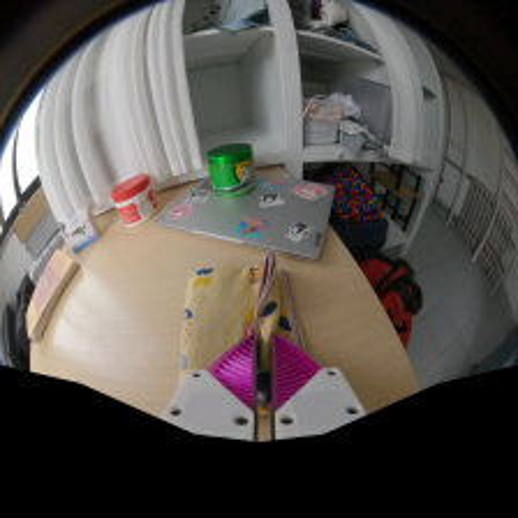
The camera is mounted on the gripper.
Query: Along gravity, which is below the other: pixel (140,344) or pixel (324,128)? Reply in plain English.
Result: Pixel (140,344) is lower.
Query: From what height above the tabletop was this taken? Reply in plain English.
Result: The camera is at 0.204 meters.
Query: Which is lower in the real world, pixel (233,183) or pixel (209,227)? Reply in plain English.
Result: Pixel (209,227) is lower.
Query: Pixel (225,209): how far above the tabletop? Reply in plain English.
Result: It's 0.018 meters up.
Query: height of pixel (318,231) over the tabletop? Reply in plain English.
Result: It's 0.017 meters up.
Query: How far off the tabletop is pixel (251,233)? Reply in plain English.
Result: It's 0.016 meters up.
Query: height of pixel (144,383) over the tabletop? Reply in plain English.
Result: Its height is 0.000 meters.
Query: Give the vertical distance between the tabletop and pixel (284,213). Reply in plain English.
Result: Its height is 0.017 meters.
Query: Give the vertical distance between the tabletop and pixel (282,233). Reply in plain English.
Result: Its height is 0.016 meters.
